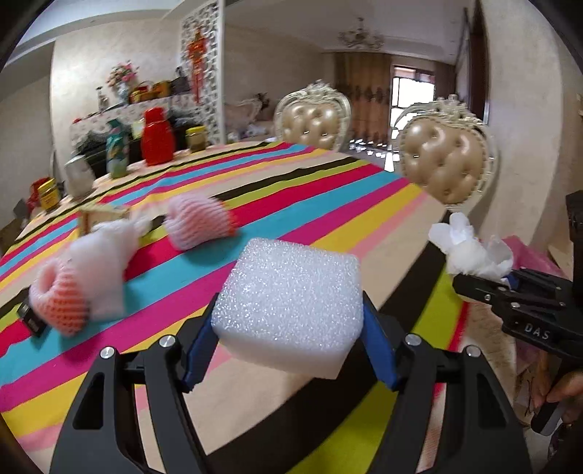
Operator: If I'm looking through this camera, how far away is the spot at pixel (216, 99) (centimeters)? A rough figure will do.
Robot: 204
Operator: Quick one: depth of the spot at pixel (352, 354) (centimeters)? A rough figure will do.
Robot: 17
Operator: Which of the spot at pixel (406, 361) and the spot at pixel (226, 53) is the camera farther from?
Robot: spot at pixel (226, 53)
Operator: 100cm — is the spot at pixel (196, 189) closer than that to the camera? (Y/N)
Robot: Y.
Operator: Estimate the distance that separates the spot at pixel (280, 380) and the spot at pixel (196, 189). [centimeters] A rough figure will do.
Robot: 46
